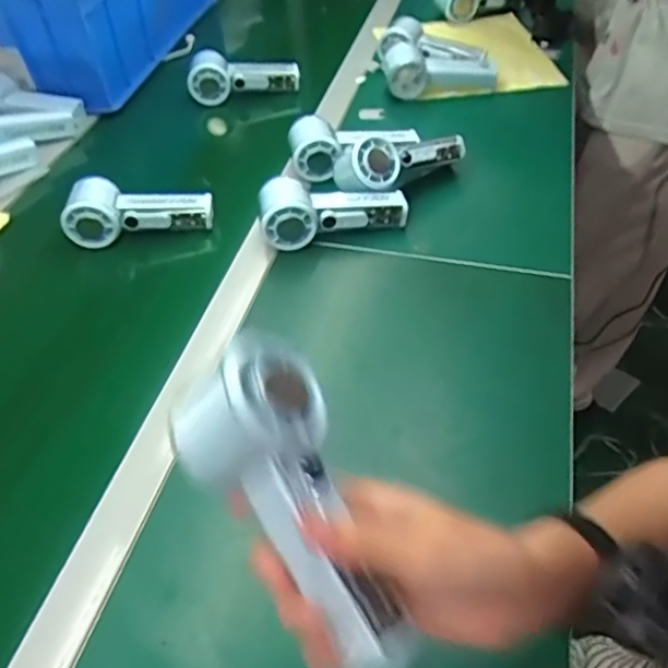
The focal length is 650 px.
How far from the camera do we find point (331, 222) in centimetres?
69.3

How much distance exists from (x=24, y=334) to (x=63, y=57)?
0.390 metres

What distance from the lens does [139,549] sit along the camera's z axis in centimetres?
43.8

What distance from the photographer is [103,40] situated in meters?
0.901

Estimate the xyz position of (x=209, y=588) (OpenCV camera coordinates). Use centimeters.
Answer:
(-8.4, 17.2, 44.0)

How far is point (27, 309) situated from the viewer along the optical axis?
33.01 inches

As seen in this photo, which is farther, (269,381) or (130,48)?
(130,48)

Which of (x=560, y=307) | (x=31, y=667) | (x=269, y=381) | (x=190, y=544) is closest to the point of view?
(x=269, y=381)

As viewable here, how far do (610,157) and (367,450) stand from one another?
0.556m

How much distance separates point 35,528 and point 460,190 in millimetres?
701

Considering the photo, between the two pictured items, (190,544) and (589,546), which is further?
(190,544)

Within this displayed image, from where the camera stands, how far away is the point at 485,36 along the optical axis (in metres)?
1.051

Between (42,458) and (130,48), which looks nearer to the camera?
(42,458)

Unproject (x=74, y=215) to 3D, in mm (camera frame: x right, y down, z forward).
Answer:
(-275, -126, 693)

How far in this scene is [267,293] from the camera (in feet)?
2.393

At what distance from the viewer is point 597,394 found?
148.7 centimetres

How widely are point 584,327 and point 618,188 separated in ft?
1.133

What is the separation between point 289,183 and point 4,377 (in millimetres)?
456

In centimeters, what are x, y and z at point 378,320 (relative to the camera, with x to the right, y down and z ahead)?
(5.0, -1.6, 74.3)

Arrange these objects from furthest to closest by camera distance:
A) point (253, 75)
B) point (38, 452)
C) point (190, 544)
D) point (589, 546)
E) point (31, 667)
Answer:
1. point (253, 75)
2. point (38, 452)
3. point (190, 544)
4. point (31, 667)
5. point (589, 546)

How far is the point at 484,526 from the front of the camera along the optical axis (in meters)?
0.310

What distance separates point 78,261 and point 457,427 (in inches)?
20.92

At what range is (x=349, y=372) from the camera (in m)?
0.770
